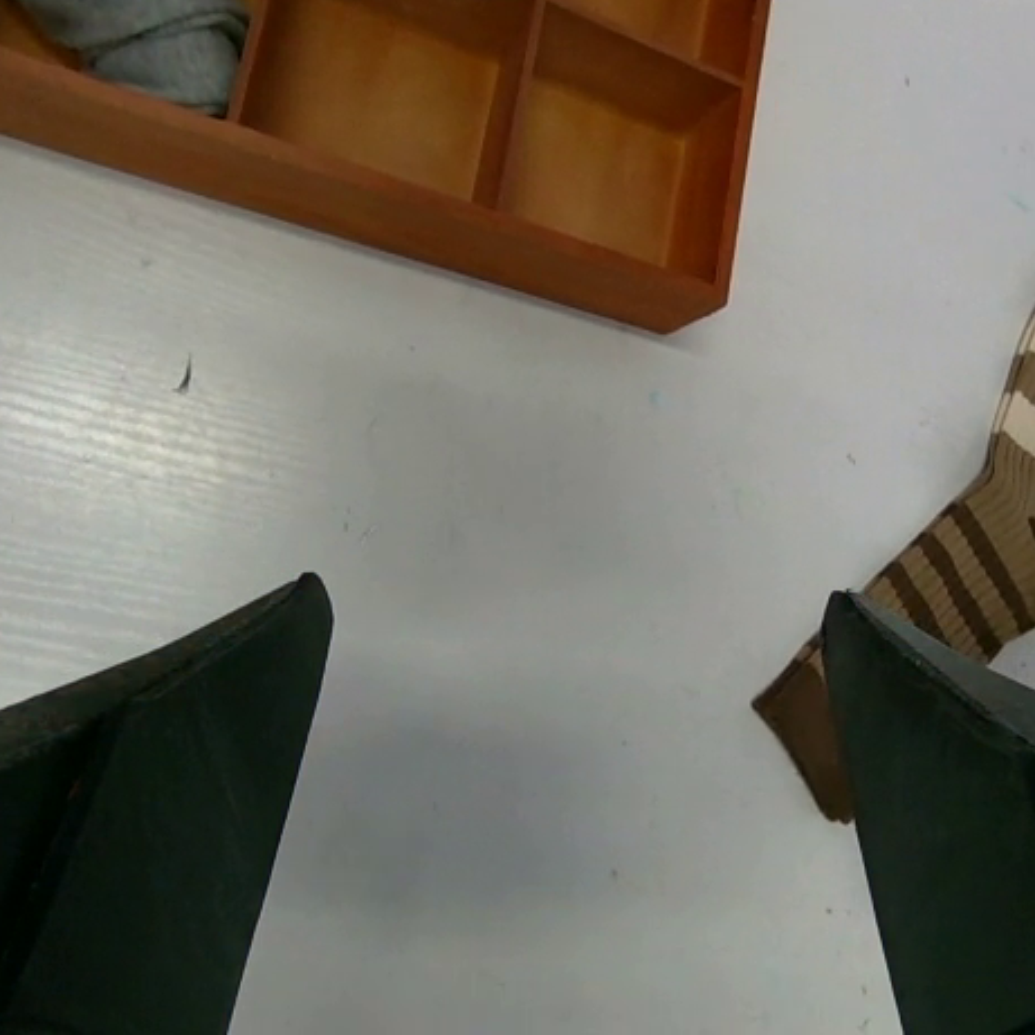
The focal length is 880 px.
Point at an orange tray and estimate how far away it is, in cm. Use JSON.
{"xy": [411, 218], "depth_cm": 29.3}
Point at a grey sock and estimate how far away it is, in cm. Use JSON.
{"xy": [129, 16], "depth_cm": 25.1}
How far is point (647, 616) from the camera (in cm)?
35.8
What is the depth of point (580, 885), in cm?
34.0
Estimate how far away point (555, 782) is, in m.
0.338
